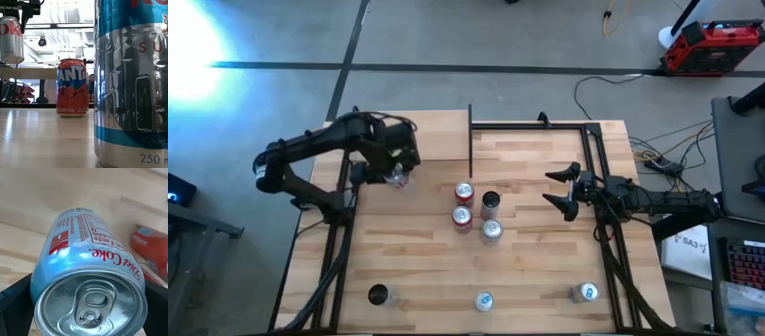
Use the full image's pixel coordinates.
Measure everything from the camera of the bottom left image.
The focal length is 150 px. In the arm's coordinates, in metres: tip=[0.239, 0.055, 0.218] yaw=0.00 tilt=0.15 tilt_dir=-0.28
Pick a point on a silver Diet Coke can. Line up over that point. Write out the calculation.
Silver Diet Coke can: at (88, 286)
Going straight down, the gripper lands at: (83, 279)
Offset right in the image ~ -0.006 m, after correcting for the viewing angle (in raw pixels, the point is right of the landing spot)
Offset up in the image ~ 0.018 m, after correcting for the viewing angle (in raw pixels, the point is below the landing spot)
Image right, in the arm's axes = (cos(yaw), sin(yaw)) = (cos(0.00), sin(0.00)) = (1.000, 0.000)
Image up, in the arm's axes = (-sin(yaw), cos(yaw)) = (0.000, 1.000)
Move = offset right * image right + offset up * image up = -0.006 * (1.000, 0.000) + 0.018 * (0.000, 1.000) = (-0.006, 0.018) m
New position = tip + move = (0.239, 0.055) + (-0.006, 0.018) = (0.233, 0.073) m
Length of the move = sqrt((-0.006)**2 + 0.018**2) = 0.019 m
Lined up already (within 0.02 m)? 0.019 < 0.02, so yes
